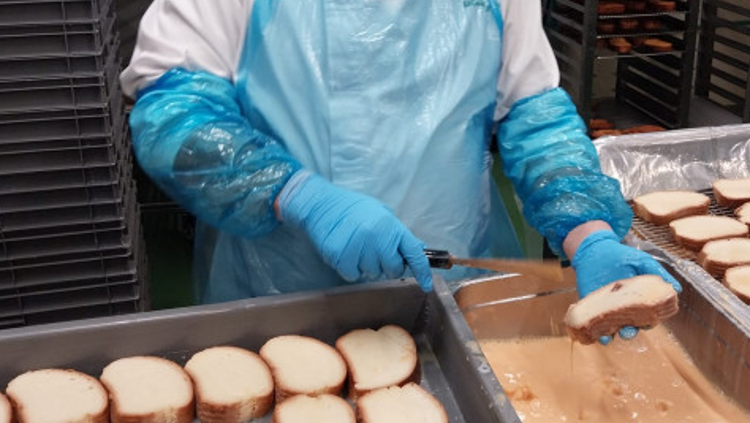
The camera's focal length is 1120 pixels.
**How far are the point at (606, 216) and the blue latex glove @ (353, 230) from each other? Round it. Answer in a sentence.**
From the point at (606, 216) to the blue latex glove @ (353, 230) it is 0.4 metres.

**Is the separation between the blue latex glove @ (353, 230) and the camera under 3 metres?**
Yes.

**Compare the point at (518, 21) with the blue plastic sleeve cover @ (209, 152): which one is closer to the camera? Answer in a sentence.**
Looking at the point at (518, 21) and the blue plastic sleeve cover @ (209, 152), what sits nearer the lens is the blue plastic sleeve cover @ (209, 152).

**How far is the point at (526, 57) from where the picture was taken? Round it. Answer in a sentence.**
Measured from the camera, the point at (526, 57) is 1.6 metres away.

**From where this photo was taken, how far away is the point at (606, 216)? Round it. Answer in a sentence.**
The point at (606, 216) is at a depth of 1.5 metres.

